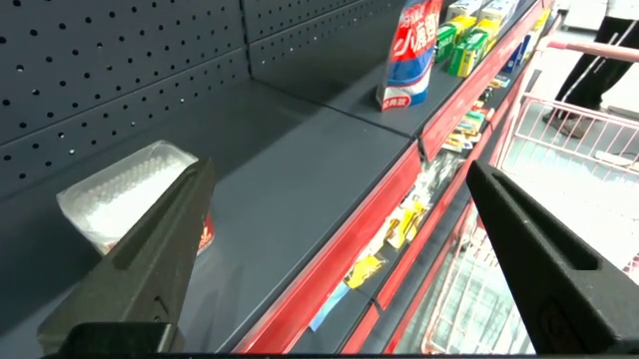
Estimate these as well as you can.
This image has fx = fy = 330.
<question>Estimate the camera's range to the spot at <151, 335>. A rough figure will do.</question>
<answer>about 6 cm</answer>
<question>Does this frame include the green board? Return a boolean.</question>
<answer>false</answer>
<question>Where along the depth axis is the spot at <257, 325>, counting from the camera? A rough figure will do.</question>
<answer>about 25 cm</answer>
